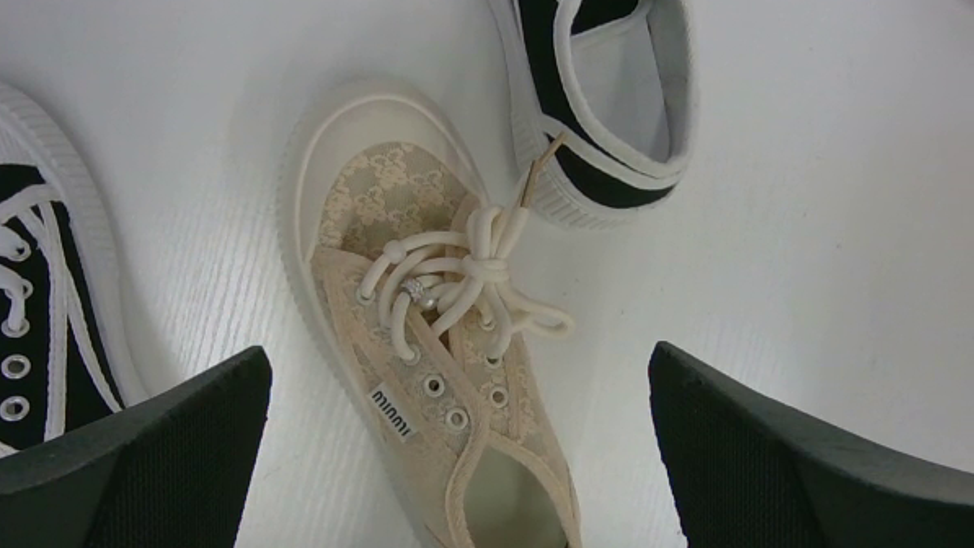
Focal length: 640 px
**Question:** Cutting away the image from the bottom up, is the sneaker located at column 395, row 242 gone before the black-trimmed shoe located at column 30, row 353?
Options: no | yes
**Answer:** no

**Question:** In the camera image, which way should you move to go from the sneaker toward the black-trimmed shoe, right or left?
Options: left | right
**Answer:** left

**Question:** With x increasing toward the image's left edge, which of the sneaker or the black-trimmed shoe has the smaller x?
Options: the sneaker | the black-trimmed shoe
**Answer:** the sneaker

